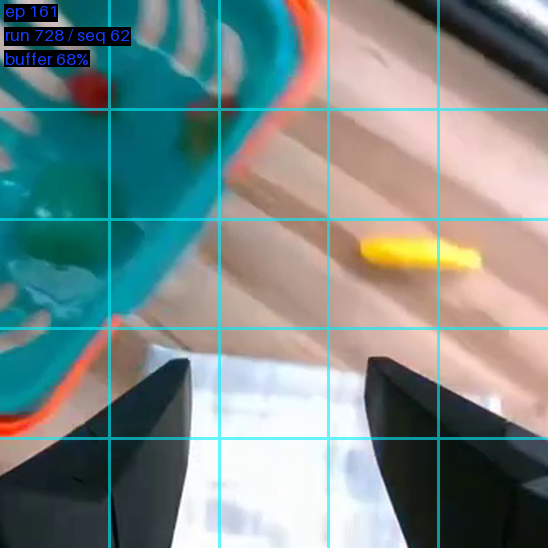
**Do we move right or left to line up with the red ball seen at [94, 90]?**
Left.

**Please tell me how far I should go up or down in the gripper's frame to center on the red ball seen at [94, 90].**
Up: 58 millimeters.

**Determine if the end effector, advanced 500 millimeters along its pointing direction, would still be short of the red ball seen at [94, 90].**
No.

